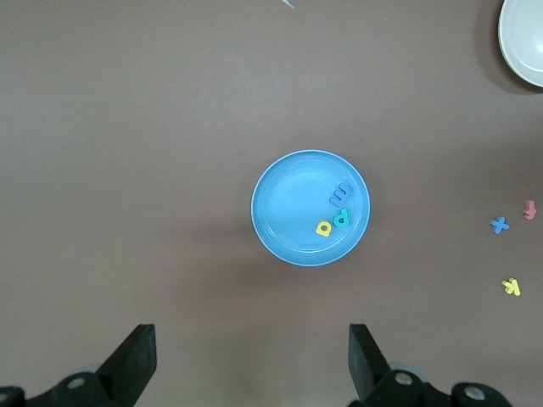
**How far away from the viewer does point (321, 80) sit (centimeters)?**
53 centimeters

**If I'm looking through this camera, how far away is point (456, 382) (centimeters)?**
63 centimeters

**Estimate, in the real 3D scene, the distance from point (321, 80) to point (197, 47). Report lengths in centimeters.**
21 centimeters

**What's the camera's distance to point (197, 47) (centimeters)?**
52 centimeters

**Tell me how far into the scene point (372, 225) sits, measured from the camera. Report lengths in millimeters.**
575 millimeters

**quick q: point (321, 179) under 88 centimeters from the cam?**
yes

